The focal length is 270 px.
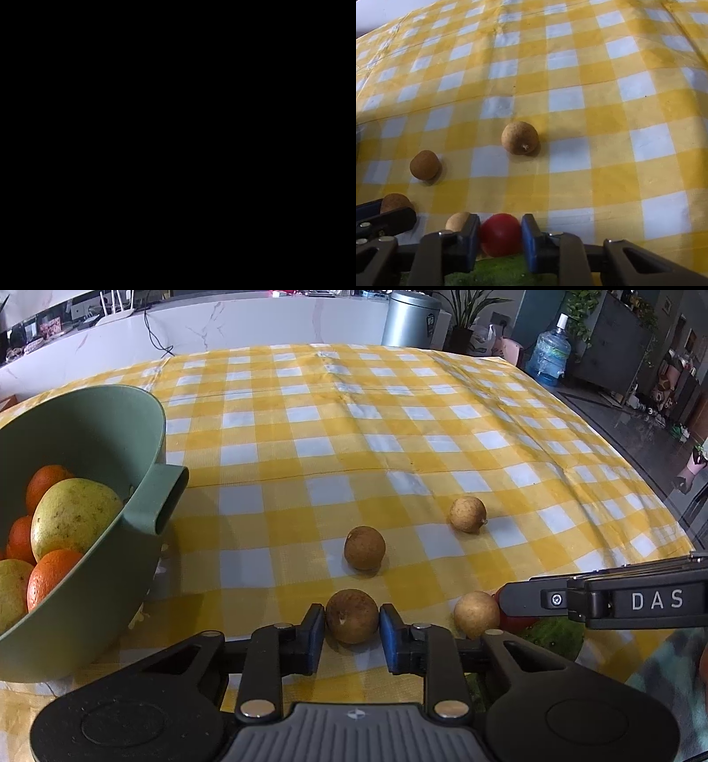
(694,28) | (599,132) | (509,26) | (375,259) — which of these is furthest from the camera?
(509,26)

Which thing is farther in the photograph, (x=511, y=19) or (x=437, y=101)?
(x=511, y=19)

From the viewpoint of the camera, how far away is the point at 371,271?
5.9cm

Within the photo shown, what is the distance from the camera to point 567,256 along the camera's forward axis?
7.9cm

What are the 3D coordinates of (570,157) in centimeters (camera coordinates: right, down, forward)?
(2.8, 1.0, 19.9)

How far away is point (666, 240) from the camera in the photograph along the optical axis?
0.140m

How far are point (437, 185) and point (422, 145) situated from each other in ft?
0.171

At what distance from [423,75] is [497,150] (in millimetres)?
175

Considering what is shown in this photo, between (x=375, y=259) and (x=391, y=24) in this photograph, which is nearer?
(x=375, y=259)

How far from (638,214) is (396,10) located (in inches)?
75.65

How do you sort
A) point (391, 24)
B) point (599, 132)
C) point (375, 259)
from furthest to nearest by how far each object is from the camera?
point (391, 24) → point (599, 132) → point (375, 259)

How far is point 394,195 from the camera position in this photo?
0.194 m

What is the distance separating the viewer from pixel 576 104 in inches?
8.90

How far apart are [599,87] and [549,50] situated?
80 millimetres

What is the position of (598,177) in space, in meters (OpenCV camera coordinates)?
(0.046, 0.023, 0.183)

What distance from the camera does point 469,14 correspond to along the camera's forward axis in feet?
1.264

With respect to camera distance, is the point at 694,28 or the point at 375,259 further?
the point at 694,28

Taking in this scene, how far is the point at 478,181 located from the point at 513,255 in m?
0.086

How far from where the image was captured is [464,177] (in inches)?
8.29

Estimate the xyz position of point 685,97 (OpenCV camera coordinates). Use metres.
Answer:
(0.124, -0.037, 0.191)

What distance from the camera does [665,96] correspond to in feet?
0.653

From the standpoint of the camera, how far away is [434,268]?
0.223 ft

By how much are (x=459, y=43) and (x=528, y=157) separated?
214mm
